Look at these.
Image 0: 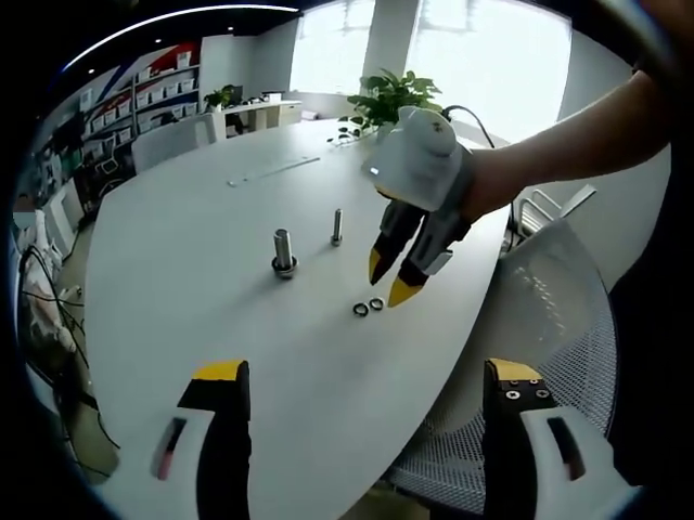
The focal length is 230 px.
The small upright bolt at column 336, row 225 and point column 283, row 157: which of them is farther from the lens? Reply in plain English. That would be point column 283, row 157.
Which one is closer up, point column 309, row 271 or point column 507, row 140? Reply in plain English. Point column 309, row 271 is the nearer one.
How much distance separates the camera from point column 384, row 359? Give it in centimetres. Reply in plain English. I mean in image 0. About 24.0 centimetres.
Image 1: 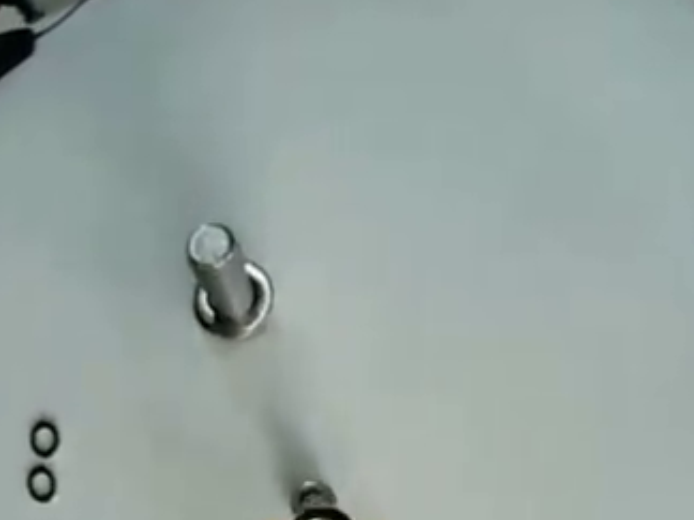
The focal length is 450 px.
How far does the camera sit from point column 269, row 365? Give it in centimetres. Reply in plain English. The depth is 20.3 centimetres.
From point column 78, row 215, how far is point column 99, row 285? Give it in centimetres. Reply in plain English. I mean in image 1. Around 5.2 centimetres.
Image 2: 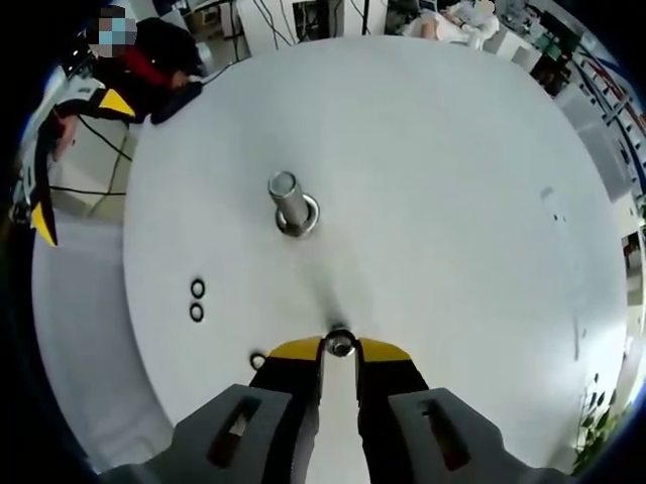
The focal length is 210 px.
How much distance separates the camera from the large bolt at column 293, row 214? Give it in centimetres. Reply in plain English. About 14.6 centimetres from the camera.
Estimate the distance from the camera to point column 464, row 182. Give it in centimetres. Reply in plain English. Roughly 19.2 centimetres from the viewpoint.
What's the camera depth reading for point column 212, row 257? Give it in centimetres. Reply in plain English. 18.2 centimetres, roughly.
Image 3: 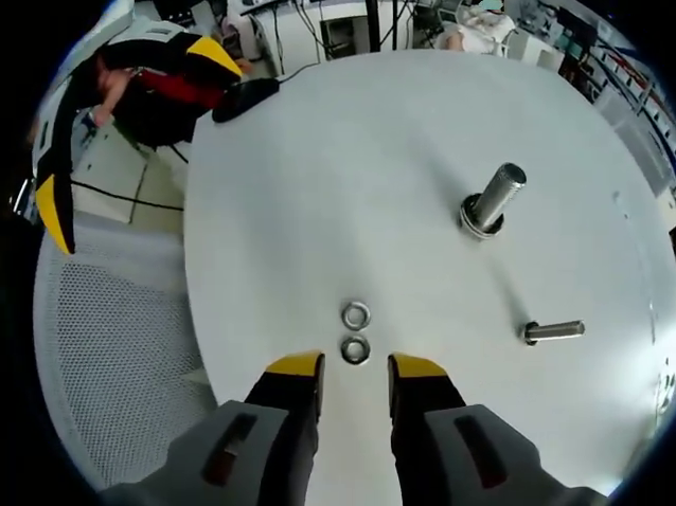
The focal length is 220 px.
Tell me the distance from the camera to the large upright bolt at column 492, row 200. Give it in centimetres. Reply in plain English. Maybe 11.3 centimetres.
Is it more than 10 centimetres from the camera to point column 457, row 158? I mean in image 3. Yes
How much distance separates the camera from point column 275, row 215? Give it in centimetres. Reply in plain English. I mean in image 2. Close to 18.8 centimetres.
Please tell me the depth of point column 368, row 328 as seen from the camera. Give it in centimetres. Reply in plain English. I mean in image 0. Somewhere near 26.6 centimetres.
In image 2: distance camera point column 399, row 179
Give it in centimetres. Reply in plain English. Somewhere near 19.4 centimetres.
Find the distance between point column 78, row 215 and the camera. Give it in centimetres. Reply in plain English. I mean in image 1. Estimated at 23.3 centimetres.
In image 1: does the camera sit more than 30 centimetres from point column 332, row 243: No
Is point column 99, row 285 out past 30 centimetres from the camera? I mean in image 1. No
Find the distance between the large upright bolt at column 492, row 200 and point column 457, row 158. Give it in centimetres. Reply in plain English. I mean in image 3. Approximately 9.2 centimetres.
